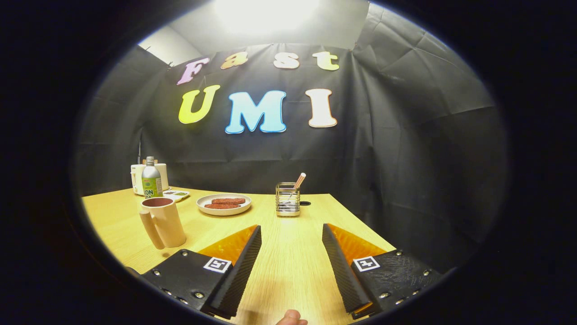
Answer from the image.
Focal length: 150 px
Tell me the distance from the viewpoint to the spot at (270, 276). [mm] Just the number. 159
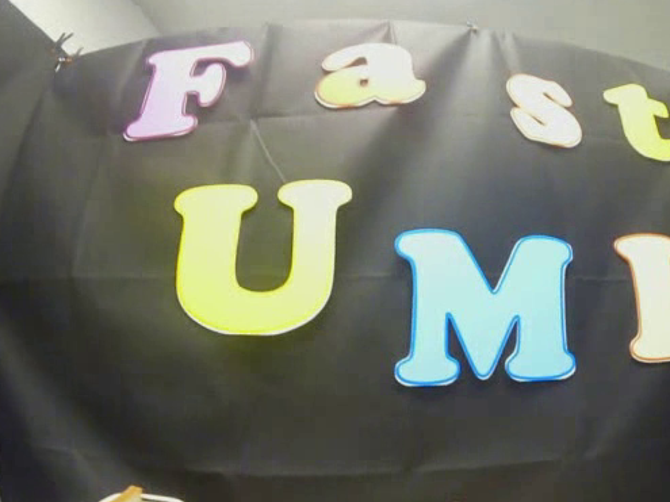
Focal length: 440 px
Tell me the distance from the viewpoint to the spot at (485, 471). [mm] Just the number. 632
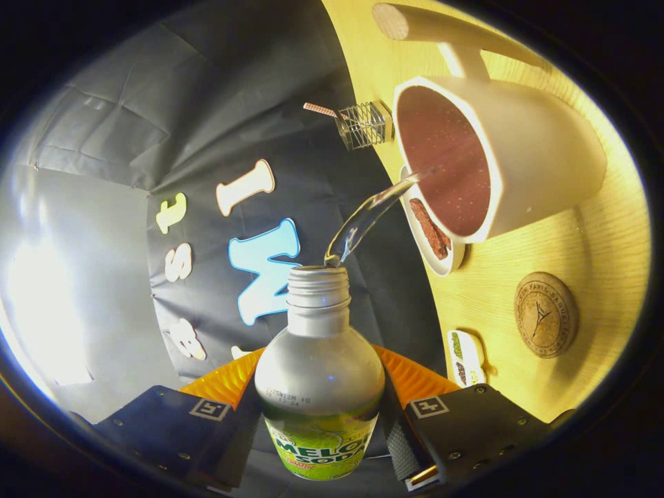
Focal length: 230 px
Tell me the distance from the viewpoint to the silver bottle at pixel (319, 373). [mm] Just the number. 82
